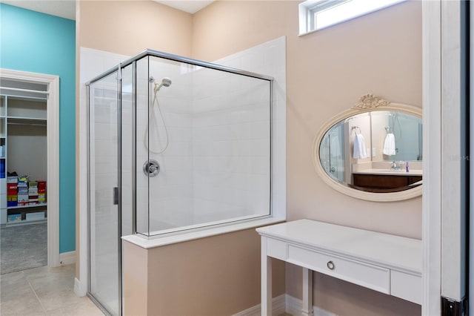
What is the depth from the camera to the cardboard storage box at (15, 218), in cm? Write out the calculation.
Edge pixels: (7, 218), (21, 217)
Physical size across the view ≈ 24.5 cm
Size in the image = √((21 − 7)² + (218 − 217)²) = 14 px
Focal length ≈ 320 px
Depth = focal length × physical size ÷ size in the image = 320 × 24.5 ÷ 14 = 560.0 cm
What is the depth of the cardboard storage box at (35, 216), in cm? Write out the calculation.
Edge pixels: (25, 217), (45, 215)
Physical size across the view ≈ 35.0 cm
Size in the image = √((45 − 25)² + (217 − 215)²) = 20 px
Depth = focal length × physical size ÷ size in the image = 320 × 35.0 ÷ 20 = 560.0 cm
